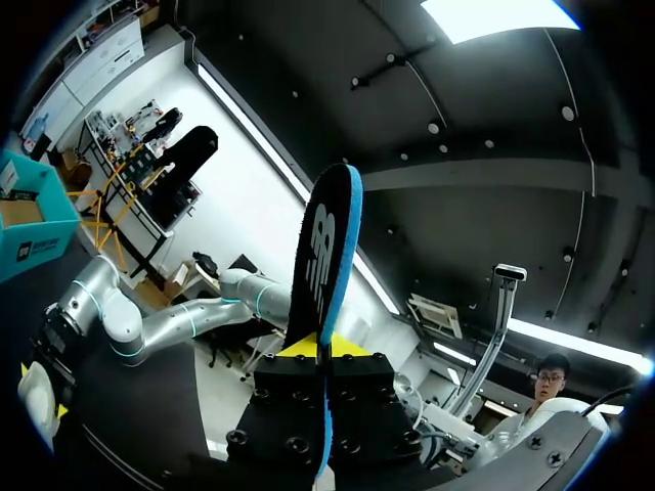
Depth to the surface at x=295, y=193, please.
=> 3.33 meters.
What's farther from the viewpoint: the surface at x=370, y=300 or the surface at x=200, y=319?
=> The surface at x=370, y=300.
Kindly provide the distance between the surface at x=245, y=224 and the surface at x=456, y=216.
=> 2.93 meters.
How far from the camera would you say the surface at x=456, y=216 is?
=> 2.39 meters.
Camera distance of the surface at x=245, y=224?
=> 2.99 meters.
